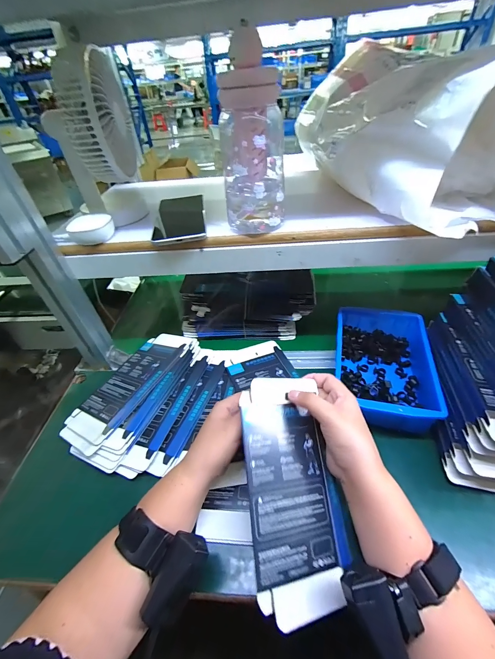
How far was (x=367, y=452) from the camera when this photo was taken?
0.283 m

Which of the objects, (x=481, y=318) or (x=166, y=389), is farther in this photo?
(x=166, y=389)

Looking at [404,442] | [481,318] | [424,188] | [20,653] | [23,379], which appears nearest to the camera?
[20,653]

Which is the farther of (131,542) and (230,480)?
(230,480)

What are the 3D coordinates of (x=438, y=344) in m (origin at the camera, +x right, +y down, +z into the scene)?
(0.280, 0.022, 0.415)

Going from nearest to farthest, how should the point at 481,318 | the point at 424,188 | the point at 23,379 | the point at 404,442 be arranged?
1. the point at 424,188
2. the point at 481,318
3. the point at 404,442
4. the point at 23,379

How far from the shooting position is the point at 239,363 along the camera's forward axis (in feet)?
1.633

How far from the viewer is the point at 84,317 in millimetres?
474

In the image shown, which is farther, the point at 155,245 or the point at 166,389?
the point at 166,389

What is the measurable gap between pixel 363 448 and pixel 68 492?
0.506 m

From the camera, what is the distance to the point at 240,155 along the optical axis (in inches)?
13.15

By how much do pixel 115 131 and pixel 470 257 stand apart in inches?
20.24

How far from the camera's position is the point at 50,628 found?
23.8 centimetres

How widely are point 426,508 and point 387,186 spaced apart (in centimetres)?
39.2

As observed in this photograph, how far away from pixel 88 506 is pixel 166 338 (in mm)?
337

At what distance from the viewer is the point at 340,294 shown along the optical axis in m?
0.896

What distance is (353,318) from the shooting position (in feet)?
1.682

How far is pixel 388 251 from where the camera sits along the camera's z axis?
1.245 feet

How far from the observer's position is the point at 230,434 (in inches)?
12.39

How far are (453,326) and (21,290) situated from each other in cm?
84.7

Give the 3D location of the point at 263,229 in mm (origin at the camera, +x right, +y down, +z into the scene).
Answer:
(22, -131, 373)

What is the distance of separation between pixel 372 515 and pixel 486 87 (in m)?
0.399

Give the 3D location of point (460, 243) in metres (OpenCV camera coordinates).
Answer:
(0.284, -0.115, 0.377)
